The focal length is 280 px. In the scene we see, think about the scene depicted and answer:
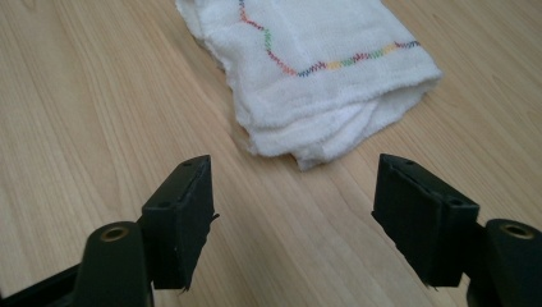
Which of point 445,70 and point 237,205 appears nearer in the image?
point 237,205

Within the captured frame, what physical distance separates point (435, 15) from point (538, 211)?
18.2cm

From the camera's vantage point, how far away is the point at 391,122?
0.192m

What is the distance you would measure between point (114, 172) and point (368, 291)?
14.5cm

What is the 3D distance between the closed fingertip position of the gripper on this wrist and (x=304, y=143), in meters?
0.049

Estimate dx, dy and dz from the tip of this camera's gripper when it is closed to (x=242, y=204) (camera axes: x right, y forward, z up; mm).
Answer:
(-24, 36, -21)

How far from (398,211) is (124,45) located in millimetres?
182

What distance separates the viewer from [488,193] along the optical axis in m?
0.183

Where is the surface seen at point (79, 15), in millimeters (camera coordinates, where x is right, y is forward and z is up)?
(-123, 178, 88)

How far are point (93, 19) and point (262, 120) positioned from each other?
13.1 cm

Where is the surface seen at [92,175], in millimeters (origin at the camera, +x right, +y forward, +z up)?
(-90, 139, -11)

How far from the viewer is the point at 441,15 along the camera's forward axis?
0.257 m

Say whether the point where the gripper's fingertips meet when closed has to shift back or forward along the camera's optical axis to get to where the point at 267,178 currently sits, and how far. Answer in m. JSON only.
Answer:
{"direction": "forward", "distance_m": 0.045}

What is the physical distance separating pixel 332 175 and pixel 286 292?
0.069 m

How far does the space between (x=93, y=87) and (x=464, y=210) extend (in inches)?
7.17

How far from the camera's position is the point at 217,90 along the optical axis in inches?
6.89

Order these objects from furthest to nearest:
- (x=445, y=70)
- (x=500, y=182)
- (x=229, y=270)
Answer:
(x=445, y=70) → (x=500, y=182) → (x=229, y=270)

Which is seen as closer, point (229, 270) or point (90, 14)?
point (229, 270)

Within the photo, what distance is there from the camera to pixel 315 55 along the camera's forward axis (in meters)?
0.177

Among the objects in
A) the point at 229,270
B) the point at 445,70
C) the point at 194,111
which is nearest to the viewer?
the point at 229,270

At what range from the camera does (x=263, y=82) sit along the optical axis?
0.540 ft

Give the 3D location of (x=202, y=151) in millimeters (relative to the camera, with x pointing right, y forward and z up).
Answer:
(-38, 156, 1)

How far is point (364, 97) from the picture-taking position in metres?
0.176

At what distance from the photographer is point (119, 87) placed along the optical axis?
0.162 m

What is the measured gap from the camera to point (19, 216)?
12.6 cm

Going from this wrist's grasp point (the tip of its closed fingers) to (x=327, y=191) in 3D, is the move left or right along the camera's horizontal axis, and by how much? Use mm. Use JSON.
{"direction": "right", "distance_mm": 24}

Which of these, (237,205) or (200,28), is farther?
(200,28)
